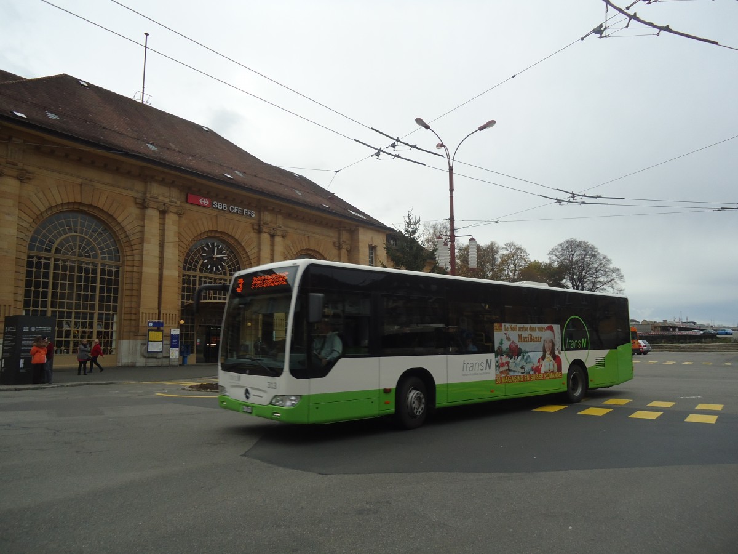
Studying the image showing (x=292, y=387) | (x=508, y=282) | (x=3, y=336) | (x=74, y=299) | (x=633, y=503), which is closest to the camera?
(x=633, y=503)

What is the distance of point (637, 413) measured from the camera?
11383 millimetres

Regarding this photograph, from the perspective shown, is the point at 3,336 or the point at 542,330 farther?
the point at 3,336

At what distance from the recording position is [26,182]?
81.9 ft

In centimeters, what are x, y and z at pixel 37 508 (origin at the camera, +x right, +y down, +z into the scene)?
(-311, 217, 494)

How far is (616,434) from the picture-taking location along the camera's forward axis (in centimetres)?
896

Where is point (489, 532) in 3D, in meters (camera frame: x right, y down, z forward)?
(1.03, 2.18, 4.51)

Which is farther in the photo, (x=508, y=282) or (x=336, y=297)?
(x=508, y=282)

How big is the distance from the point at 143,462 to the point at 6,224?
22506 millimetres

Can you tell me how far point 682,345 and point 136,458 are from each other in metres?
59.8

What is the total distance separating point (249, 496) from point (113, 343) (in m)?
26.0

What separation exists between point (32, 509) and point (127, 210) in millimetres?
26402

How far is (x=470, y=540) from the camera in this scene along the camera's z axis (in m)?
4.32

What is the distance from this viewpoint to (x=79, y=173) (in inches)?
1054

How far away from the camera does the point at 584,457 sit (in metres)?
7.34

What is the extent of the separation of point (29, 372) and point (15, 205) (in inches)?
390

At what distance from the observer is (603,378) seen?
14.3 metres

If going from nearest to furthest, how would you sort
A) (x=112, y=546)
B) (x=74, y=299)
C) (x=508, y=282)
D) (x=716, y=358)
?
(x=112, y=546)
(x=508, y=282)
(x=74, y=299)
(x=716, y=358)

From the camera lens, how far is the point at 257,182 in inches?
1403

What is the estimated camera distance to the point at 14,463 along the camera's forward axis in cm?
665

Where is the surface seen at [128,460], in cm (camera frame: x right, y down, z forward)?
(-312, 237, 684)

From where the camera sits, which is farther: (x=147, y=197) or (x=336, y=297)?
(x=147, y=197)

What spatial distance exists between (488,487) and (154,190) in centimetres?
2811
